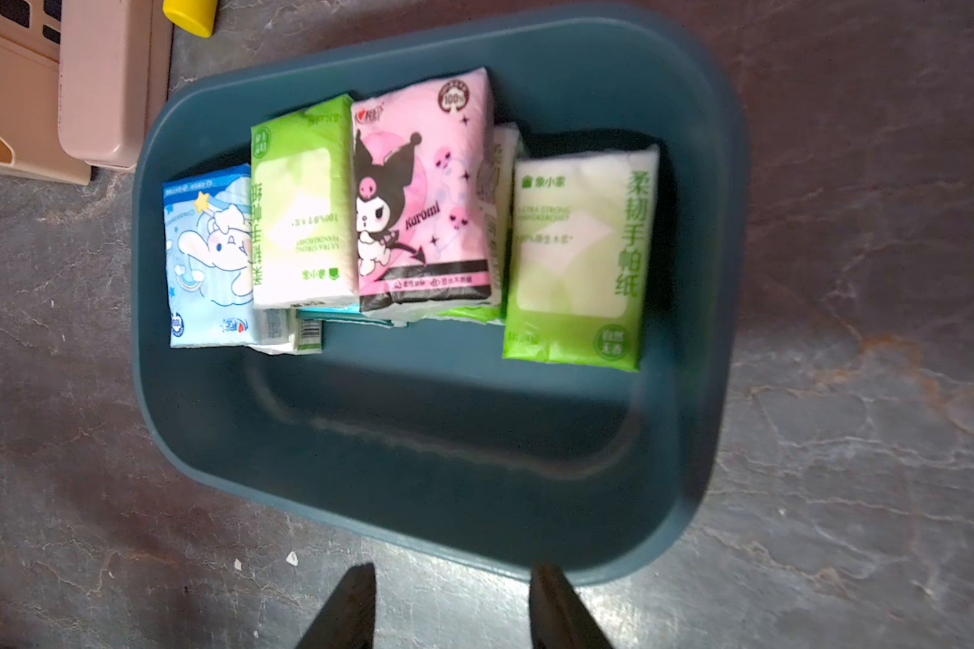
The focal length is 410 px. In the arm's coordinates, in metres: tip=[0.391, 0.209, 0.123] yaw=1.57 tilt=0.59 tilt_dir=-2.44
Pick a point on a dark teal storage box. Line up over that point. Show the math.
Dark teal storage box: pixel (497, 463)
Where the gripper would land: (535, 471)
Offset right in the picture ≈ -0.018 m
Offset up in the picture ≈ 0.000 m
Picture right, in the arm's axes = (cos(yaw), sin(yaw)) = (cos(1.57), sin(1.57)) = (0.001, 1.000)
Picture up, in the arm's axes = (-sin(yaw), cos(yaw)) = (-1.000, 0.001)
Move = offset right × picture right + offset up × picture up = -0.018 × (0.001, 1.000) + 0.000 × (-1.000, 0.001) = (0.000, -0.018) m
Target = tip + move = (0.391, 0.209) + (0.000, -0.018) = (0.391, 0.191) m
Length of the move = √(0.000² + (-0.018)²) = 0.018 m
Lined up to begin with (within 0.02 m)? 0.018 < 0.02, so yes
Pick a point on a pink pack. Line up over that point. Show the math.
Pink pack: pixel (419, 129)
Where the gripper would land: (535, 471)
Offset right in the picture ≈ -0.031 m
Offset up in the picture ≈ 0.123 m
Picture right, in the arm's axes = (cos(yaw), sin(yaw)) = (cos(1.57), sin(1.57)) = (0.001, 1.000)
Picture up, in the arm's axes = (-sin(yaw), cos(yaw)) = (-1.000, 0.001)
Move = offset right × picture right + offset up × picture up = -0.031 × (0.001, 1.000) + 0.123 × (-1.000, 0.001) = (-0.123, -0.031) m
Target = tip + move = (0.391, 0.209) + (-0.123, -0.031) = (0.268, 0.178) m
Length of the move = √((-0.123)² + (-0.031)²) = 0.127 m
Lined up to begin with (within 0.02 m)? 0.127 ≥ 0.02, so no
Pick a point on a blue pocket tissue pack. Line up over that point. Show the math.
Blue pocket tissue pack: pixel (206, 203)
Where the gripper would land: (535, 471)
Offset right in the picture ≈ -0.135 m
Offset up in the picture ≈ 0.110 m
Picture right, in the arm's axes = (cos(yaw), sin(yaw)) = (cos(1.57), sin(1.57)) = (0.001, 1.000)
Picture up, in the arm's axes = (-sin(yaw), cos(yaw)) = (-1.000, 0.001)
Move = offset right × picture right + offset up × picture up = -0.135 × (0.001, 1.000) + 0.110 × (-1.000, 0.001) = (-0.110, -0.135) m
Target = tip + move = (0.391, 0.209) + (-0.110, -0.135) = (0.281, 0.074) m
Length of the move = √((-0.110)² + (-0.135)²) = 0.174 m
Lined up to begin with (within 0.02 m)? 0.174 ≥ 0.02, so no
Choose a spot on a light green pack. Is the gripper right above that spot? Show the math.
Light green pack: pixel (582, 196)
Where the gripper would land: (535, 471)
Offset right in the picture ≈ 0.021 m
Offset up in the picture ≈ 0.104 m
Picture right, in the arm's axes = (cos(yaw), sin(yaw)) = (cos(1.57), sin(1.57)) = (0.001, 1.000)
Picture up, in the arm's axes = (-sin(yaw), cos(yaw)) = (-1.000, 0.001)
Move = offset right × picture right + offset up × picture up = 0.021 × (0.001, 1.000) + 0.104 × (-1.000, 0.001) = (-0.104, 0.021) m
Target = tip + move = (0.391, 0.209) + (-0.104, 0.021) = (0.287, 0.230) m
Length of the move = √((-0.104)² + 0.021²) = 0.106 m
Lined up (within 0.02 m)? 0.106 ≥ 0.02, so no
